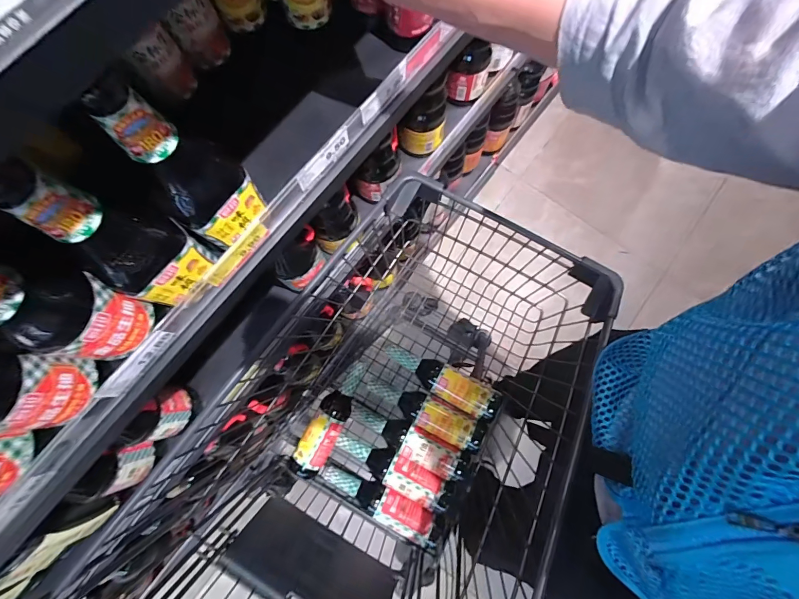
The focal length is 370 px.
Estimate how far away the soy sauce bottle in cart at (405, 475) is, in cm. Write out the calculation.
Edge pixels: (338, 438), (446, 492)
Real size ≈ 24.6 cm
Size in pixels = √((446 - 338)² + (492 - 438)²) = 121 px
Depth = focal length · real size / size in pixels = 370 · 24.6 / 121 = 75.2 cm
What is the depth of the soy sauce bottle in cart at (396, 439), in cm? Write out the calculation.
Edge pixels: (355, 410), (467, 471)
Real size ≈ 26.0 cm
Size in pixels = √((467 - 355)² + (471 - 410)²) = 128 px
Depth = focal length · real size / size in pixels = 370 · 26.0 / 128 = 75.2 cm
